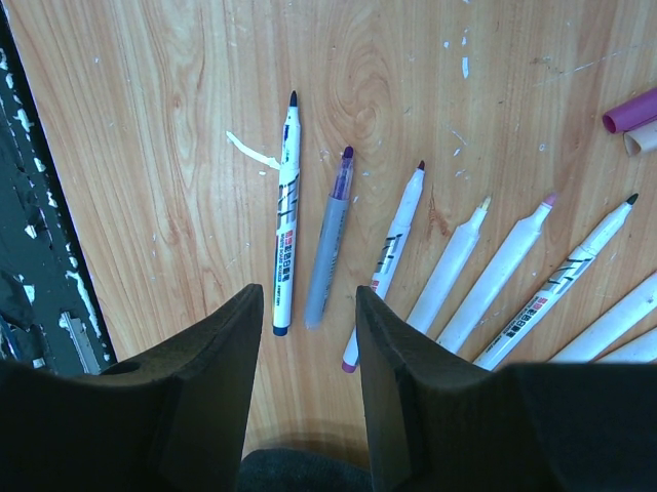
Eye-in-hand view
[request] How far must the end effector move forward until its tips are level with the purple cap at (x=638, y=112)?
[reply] Roughly 75 mm
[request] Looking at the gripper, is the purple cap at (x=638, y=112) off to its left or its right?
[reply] Right
